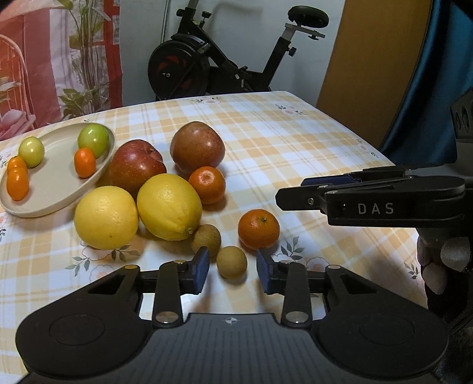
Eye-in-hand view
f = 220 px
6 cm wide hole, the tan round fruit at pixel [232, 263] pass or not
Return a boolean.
true
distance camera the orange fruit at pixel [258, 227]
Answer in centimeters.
19 cm
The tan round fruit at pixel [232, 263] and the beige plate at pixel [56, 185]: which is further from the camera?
the beige plate
